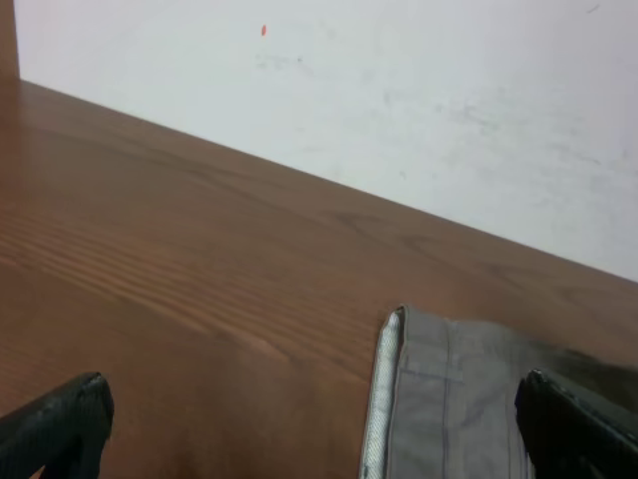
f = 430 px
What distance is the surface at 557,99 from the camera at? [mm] 518 millimetres.
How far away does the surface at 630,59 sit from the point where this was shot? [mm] 486 millimetres.
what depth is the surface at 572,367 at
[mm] 404 millimetres.
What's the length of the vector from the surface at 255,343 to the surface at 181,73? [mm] 424 millimetres.
